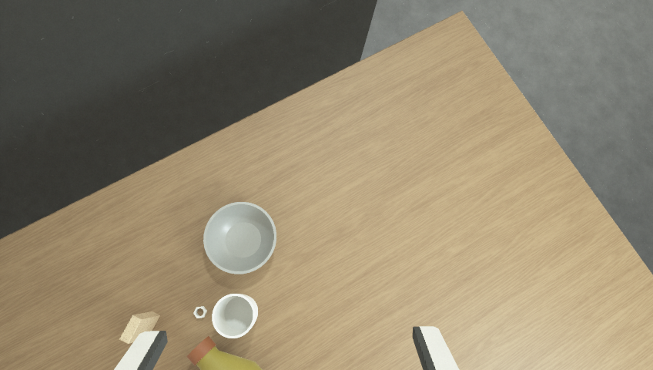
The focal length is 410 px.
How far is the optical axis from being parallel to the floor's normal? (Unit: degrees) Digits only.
14
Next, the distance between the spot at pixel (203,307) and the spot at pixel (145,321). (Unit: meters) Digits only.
0.07
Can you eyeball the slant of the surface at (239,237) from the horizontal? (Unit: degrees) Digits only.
0
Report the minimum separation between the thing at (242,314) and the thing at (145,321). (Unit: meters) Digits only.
0.07
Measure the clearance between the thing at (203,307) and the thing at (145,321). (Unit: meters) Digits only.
0.04
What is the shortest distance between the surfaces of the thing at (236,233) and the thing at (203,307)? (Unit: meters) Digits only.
0.05
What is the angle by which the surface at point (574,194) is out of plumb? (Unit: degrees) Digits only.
90
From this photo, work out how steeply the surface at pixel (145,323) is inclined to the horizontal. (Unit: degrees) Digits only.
90
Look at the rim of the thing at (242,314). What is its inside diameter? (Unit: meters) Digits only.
0.04
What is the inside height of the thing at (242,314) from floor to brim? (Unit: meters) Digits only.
0.05
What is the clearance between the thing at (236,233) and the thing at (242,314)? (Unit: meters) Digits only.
0.02
